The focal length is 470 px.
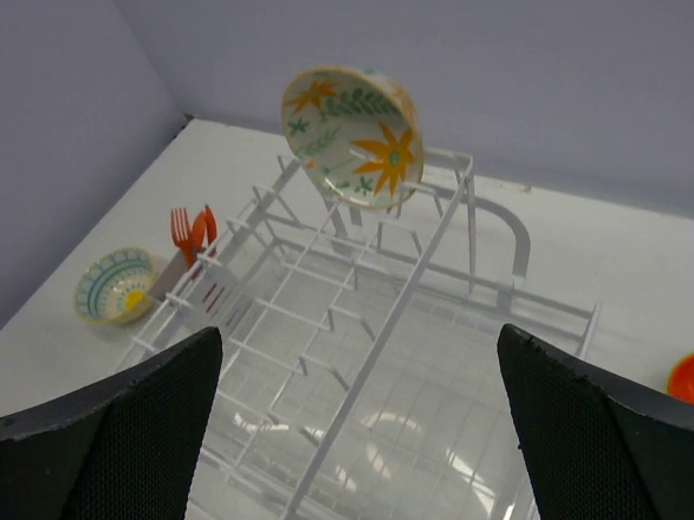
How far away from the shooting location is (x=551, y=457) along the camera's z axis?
10.7 cm

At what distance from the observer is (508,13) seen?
50.1 centimetres

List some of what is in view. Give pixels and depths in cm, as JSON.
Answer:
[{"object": "cream flower bowl", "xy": [355, 135], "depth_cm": 39.2}]

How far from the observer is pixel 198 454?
0.130 metres

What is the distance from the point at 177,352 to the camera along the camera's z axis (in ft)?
0.398

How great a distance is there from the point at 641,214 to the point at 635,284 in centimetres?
11.0

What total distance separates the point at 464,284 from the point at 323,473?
271mm

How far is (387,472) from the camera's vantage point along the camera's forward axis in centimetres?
47.7

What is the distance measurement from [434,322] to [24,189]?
0.675 meters

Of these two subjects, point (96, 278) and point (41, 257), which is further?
point (41, 257)

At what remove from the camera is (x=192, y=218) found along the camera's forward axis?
2.532ft

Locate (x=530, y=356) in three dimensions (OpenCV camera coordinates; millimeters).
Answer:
(49, 26, 121)

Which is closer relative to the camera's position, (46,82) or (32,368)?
(32,368)

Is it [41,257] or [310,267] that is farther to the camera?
[41,257]

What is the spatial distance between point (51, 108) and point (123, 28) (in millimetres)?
193

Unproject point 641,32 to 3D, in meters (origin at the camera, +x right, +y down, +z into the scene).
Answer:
(0.294, -0.227, 0.453)

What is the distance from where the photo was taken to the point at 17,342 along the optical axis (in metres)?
0.698

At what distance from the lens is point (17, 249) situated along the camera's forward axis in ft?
2.511
